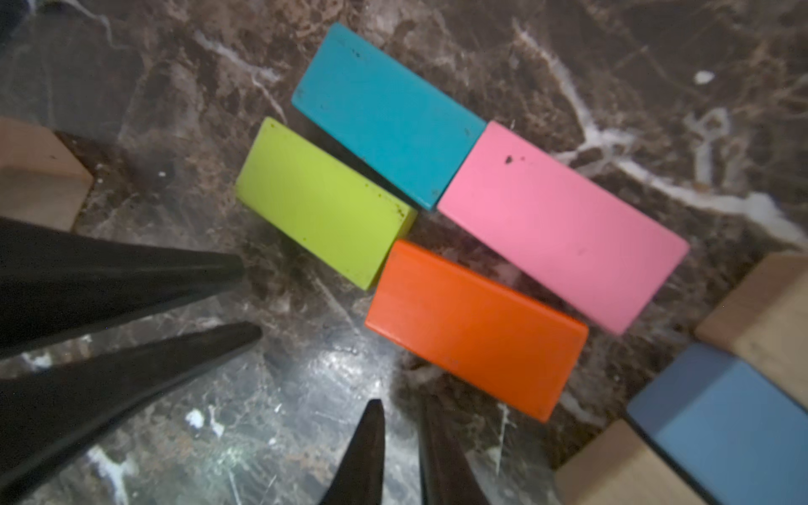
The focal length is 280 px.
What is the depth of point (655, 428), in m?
0.08
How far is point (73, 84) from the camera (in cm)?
14.0
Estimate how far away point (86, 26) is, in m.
0.14
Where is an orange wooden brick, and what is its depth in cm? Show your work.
Pixel: (498, 339)
Opposite edges: (379, 283), (568, 375)
Apparent size = √((568 - 379)² + (375 - 283)²) = 210 px
Physical size ≈ 5.9 cm
Distance = focal length · physical size / apparent size = 280 · 5.9 / 210 = 7.9 cm
